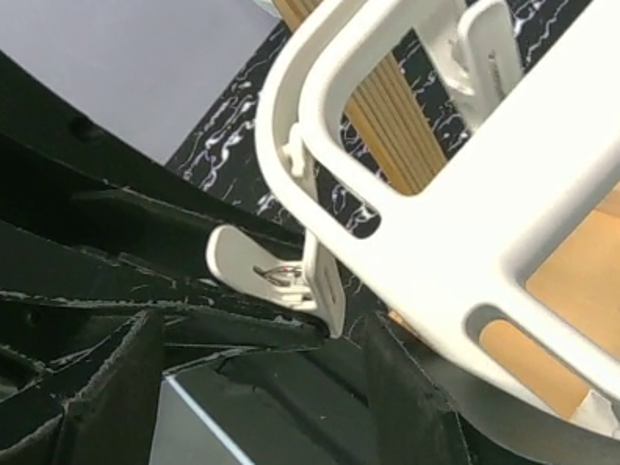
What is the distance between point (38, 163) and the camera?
0.157 m

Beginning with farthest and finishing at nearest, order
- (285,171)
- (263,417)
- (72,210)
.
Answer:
(263,417)
(72,210)
(285,171)

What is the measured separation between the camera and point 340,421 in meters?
0.611

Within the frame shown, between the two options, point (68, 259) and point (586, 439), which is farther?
point (68, 259)

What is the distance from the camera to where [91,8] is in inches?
33.56

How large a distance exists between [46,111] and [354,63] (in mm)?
81

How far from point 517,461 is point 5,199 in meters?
0.151

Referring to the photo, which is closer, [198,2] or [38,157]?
[38,157]

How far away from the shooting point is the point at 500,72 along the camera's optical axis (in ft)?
0.527

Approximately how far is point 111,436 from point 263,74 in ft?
2.983

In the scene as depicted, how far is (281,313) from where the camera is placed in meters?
0.165

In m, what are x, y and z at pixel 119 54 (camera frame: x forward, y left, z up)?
(0.903, 0.285, 0.267)

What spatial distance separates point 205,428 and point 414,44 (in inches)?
21.80

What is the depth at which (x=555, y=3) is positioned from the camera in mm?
745

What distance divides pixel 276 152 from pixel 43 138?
6.2cm

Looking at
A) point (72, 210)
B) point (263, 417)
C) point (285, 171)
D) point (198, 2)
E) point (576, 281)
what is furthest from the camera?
point (198, 2)

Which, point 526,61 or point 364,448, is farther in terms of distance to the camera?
point 526,61

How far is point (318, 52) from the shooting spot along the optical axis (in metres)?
0.154

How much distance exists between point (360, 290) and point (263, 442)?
0.631 ft

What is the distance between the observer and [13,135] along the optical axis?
15.0 centimetres

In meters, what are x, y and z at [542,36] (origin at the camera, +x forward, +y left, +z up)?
(0.730, -0.268, 0.227)

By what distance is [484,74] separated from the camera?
159mm

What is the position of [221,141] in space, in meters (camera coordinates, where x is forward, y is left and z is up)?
(0.936, 0.136, 0.139)
